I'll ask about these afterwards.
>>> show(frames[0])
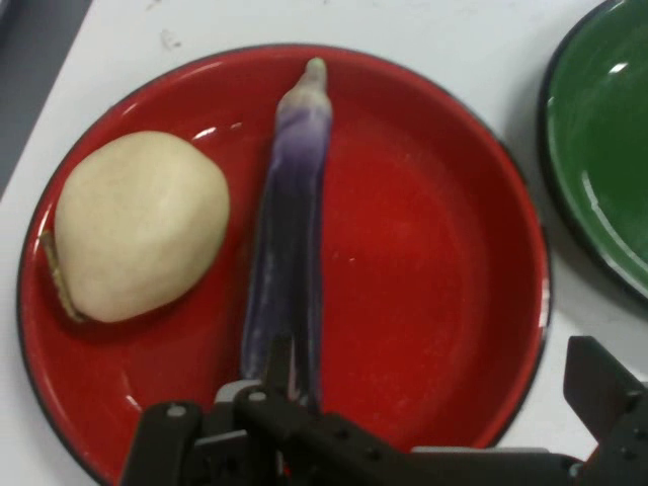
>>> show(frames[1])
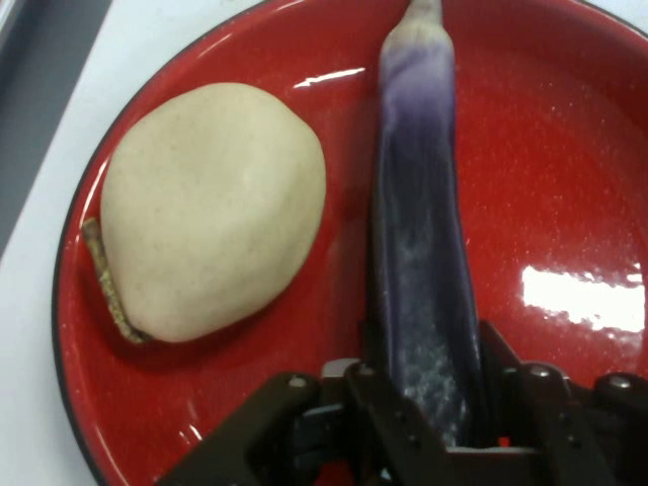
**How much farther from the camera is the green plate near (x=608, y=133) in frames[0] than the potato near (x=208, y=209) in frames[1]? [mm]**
149 millimetres.

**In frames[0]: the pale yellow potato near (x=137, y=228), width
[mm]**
Approximately 85 millimetres.

